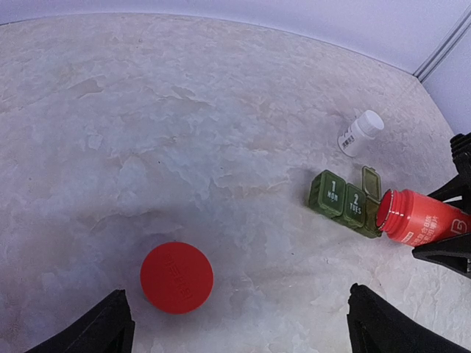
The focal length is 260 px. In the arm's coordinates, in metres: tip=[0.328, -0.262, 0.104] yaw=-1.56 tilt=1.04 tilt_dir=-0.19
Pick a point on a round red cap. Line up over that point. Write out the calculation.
Round red cap: at (177, 277)
Where the gripper would land: (198, 312)
Error right in the picture ≈ -0.018 m
Error up in the picture ≈ 0.023 m
Picture right, in the arm's axes = (cos(yaw), sin(yaw)) = (cos(-1.56), sin(-1.56)) = (0.011, -1.000)
Picture up, in the arm's axes = (-sin(yaw), cos(yaw)) = (1.000, 0.011)
Move = error right · picture right + error up · picture up = -0.018 · (0.011, -1.000) + 0.023 · (1.000, 0.011) = (0.023, 0.018) m
Target = tip + move = (0.328, -0.262) + (0.023, 0.018) = (0.351, -0.244) m
Distance to move = √(0.023² + 0.018²) = 0.029 m
Already lined up (within 0.02 m)? 0.029 ≥ 0.02, so no
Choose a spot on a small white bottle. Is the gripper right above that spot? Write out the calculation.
Small white bottle: at (369, 125)
Where the gripper would land: (198, 312)
Error right in the picture ≈ 0.171 m
Error up in the picture ≈ 0.178 m
Picture right, in the arm's axes = (cos(yaw), sin(yaw)) = (cos(-1.56), sin(-1.56)) = (0.011, -1.000)
Picture up, in the arm's axes = (-sin(yaw), cos(yaw)) = (1.000, 0.011)
Move = error right · picture right + error up · picture up = 0.171 · (0.011, -1.000) + 0.178 · (1.000, 0.011) = (0.180, -0.169) m
Target = tip + move = (0.328, -0.262) + (0.180, -0.169) = (0.508, -0.431) m
Distance to move = √(0.180² + (-0.169)²) = 0.247 m
Lined up (within 0.02 m)? 0.247 ≥ 0.02, so no
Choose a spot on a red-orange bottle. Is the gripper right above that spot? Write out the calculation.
Red-orange bottle: at (413, 218)
Where the gripper would land: (198, 312)
Error right in the picture ≈ 0.174 m
Error up in the picture ≈ 0.060 m
Picture right, in the arm's axes = (cos(yaw), sin(yaw)) = (cos(-1.56), sin(-1.56)) = (0.011, -1.000)
Picture up, in the arm's axes = (-sin(yaw), cos(yaw)) = (1.000, 0.011)
Move = error right · picture right + error up · picture up = 0.174 · (0.011, -1.000) + 0.060 · (1.000, 0.011) = (0.062, -0.173) m
Target = tip + move = (0.328, -0.262) + (0.062, -0.173) = (0.390, -0.435) m
Distance to move = √(0.062² + (-0.173)²) = 0.184 m
Lined up (within 0.02 m)? 0.184 ≥ 0.02, so no
